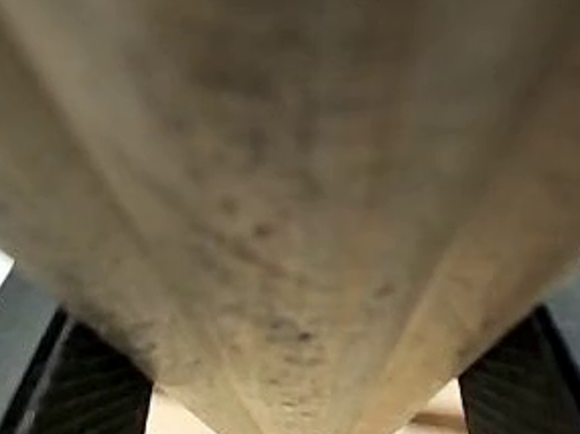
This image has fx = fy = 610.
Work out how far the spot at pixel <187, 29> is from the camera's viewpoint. The spot at pixel <187, 29> sits about 3.6 cm away.
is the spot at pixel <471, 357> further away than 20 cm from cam no
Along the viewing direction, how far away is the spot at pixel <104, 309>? The spot at pixel <104, 309> sits about 6.4 cm away.
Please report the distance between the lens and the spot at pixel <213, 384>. 7.8 cm from the camera.
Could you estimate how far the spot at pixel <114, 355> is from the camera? I'd say 7.1 cm.
